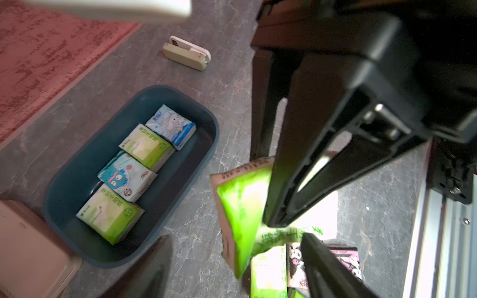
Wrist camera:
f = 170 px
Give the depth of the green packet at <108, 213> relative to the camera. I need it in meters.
0.250 meters

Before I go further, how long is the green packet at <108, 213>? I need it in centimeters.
7.7 centimeters

